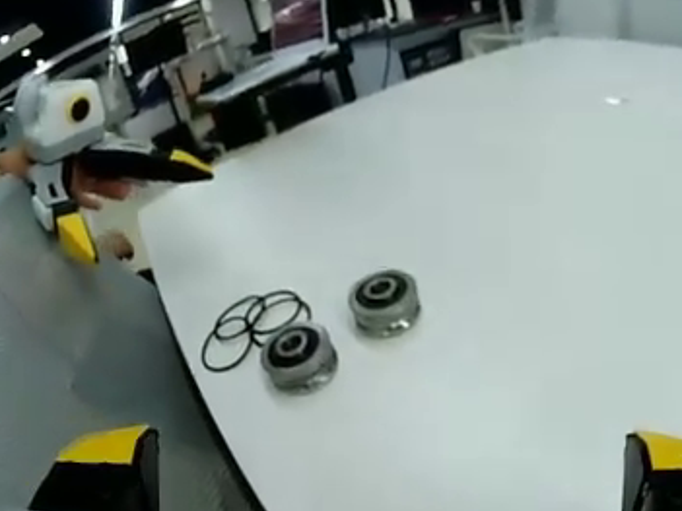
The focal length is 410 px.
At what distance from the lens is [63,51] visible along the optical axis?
13.742 ft

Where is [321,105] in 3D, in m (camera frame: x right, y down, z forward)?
(-0.142, -0.966, 2.552)

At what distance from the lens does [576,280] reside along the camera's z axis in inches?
8.75

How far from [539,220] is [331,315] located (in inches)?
6.66

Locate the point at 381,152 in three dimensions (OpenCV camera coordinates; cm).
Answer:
(4.8, -12.5, 48.7)

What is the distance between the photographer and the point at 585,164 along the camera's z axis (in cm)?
33.2

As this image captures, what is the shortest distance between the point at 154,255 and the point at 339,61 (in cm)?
60.3

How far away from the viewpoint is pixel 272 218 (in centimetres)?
41.7

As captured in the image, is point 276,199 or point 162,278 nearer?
point 162,278

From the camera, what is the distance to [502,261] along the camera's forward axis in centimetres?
26.0

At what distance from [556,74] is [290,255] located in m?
0.602

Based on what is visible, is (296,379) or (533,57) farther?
(533,57)

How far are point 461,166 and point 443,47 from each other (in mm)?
2107

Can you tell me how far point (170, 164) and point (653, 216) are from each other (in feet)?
1.410

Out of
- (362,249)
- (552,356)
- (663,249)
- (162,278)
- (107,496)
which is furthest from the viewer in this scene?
(162,278)

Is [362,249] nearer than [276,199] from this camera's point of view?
Yes

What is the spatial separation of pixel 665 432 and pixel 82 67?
6229 millimetres

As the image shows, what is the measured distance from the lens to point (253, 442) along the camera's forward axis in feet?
0.658

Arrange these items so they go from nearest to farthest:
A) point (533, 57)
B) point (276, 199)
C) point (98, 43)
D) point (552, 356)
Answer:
1. point (552, 356)
2. point (276, 199)
3. point (533, 57)
4. point (98, 43)

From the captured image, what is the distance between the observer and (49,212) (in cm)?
27.6

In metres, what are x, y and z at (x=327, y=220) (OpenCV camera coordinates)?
(-0.013, -0.032, 0.381)

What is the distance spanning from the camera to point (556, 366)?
0.594 feet

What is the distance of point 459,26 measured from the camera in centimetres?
206.7
